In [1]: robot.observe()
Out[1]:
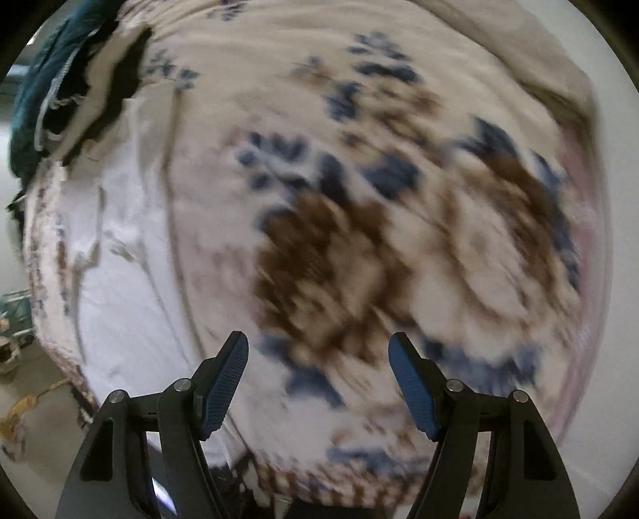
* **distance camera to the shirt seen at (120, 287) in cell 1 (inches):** 10.2
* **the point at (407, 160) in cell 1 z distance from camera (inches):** 6.7
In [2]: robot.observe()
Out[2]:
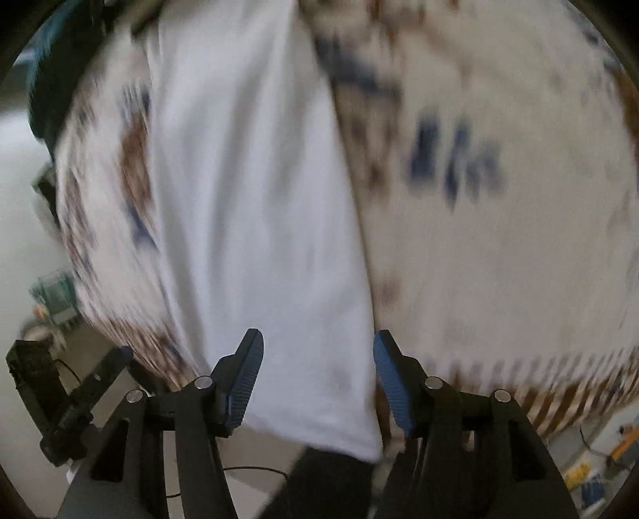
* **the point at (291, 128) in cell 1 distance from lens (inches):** 7.6
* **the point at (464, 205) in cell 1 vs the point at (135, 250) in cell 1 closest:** point at (464, 205) in cell 1
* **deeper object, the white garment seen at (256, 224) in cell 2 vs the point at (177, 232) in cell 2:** point at (177, 232) in cell 2
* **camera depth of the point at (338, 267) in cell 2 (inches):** 7.4
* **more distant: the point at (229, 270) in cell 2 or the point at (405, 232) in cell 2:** point at (229, 270) in cell 2
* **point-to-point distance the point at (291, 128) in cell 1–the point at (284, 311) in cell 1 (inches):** 6.4
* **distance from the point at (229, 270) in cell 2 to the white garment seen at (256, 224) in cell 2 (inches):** 2.3
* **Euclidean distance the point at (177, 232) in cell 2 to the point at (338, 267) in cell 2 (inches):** 7.1
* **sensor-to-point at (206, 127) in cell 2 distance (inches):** 7.4
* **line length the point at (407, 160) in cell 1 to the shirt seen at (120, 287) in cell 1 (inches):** 14.5
